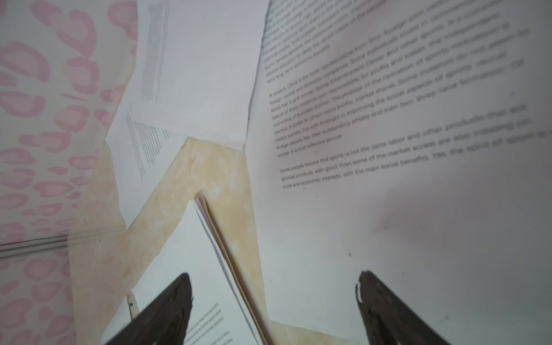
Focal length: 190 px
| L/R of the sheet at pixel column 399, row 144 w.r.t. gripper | Right. |
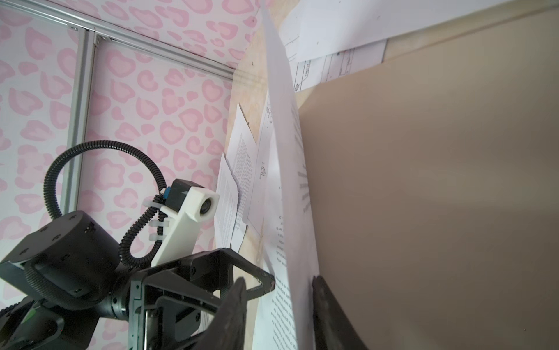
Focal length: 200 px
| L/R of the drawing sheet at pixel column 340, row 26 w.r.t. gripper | Right. |
